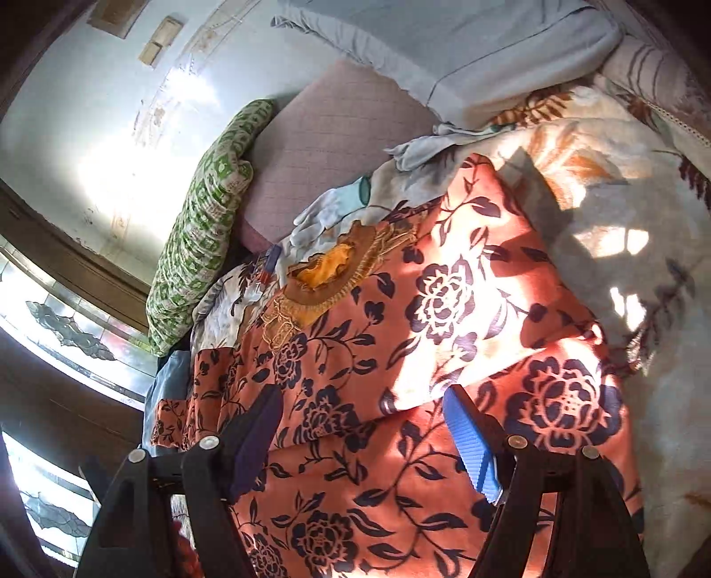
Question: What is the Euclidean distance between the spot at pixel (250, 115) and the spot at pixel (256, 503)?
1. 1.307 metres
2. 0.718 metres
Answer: 2

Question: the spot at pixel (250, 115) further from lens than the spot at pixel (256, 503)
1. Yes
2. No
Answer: 1

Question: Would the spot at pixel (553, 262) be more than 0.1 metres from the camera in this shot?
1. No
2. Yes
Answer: 2

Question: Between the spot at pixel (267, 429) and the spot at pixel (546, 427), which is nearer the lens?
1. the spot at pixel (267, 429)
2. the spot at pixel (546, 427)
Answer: 1

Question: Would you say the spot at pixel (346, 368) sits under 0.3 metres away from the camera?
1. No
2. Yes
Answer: 2

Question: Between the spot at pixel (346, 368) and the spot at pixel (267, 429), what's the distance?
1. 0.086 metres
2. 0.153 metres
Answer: 2

